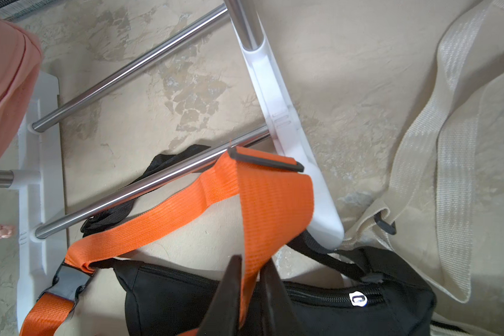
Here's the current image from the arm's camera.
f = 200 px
Input: What left-right shift would put the TCP in line with the black buckle at (388, 228) (millimeters)? A rough figure will do. Spell it out.
Output: One hundred sixteen millimetres to the right.
Input: can u tell if the black bag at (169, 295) is left or right of gripper
Output: Left.
Input: What lateral correction lines the TCP up with the strap at (455, 268) (millimeters)? A rough figure will do. Spell it out.
Output: One hundred seventy-six millimetres to the right.
